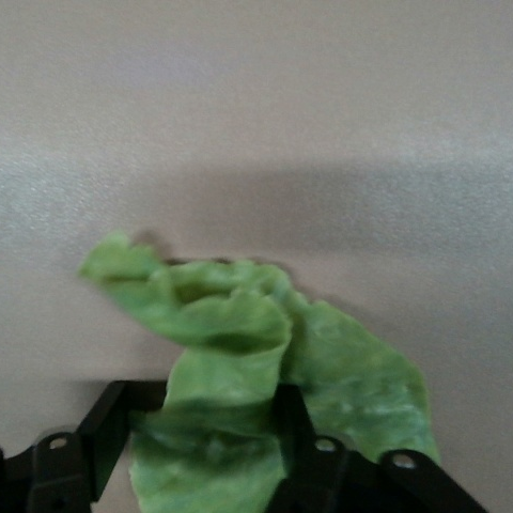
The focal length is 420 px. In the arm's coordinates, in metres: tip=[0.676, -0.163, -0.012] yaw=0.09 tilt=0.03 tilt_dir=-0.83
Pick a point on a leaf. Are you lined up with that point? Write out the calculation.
Leaf: at (237, 353)
Going straight down, the gripper lands at: (203, 417)
Offset right in the picture ~ 0.013 m
Offset up in the picture ~ 0.035 m
Picture right, in the arm's axes = (cos(yaw), sin(yaw)) = (cos(0.09), sin(0.09)) = (0.996, 0.090)
Picture up, in the arm's axes = (-sin(yaw), cos(yaw)) = (-0.090, 0.996)
Move = offset right * picture right + offset up * picture up = 0.013 * (0.996, 0.090) + 0.035 * (-0.090, 0.996) = (0.010, 0.036) m
New position = tip + move = (0.676, -0.163) + (0.010, 0.036) = (0.686, -0.127) m
Distance to move = sqrt(0.010**2 + 0.036**2) = 0.037 m
Lined up (within 0.02 m)? 0.037 >= 0.02, so no
